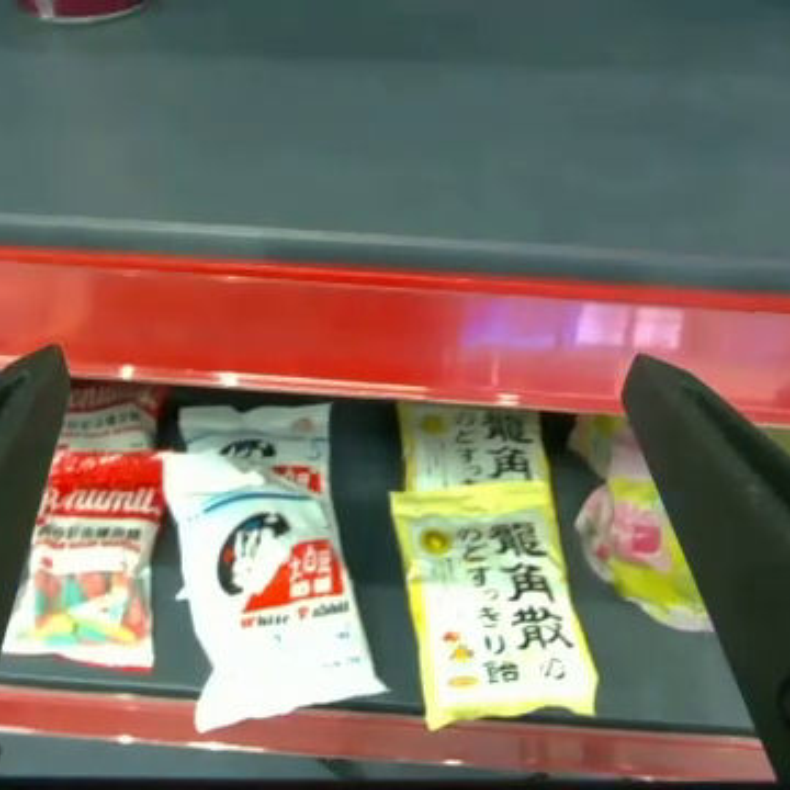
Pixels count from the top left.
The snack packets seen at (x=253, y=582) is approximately 12.7 centimeters in width.
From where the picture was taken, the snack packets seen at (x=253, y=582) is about 54.5 centimeters away.
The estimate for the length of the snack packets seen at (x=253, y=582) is 18.4 centimeters.
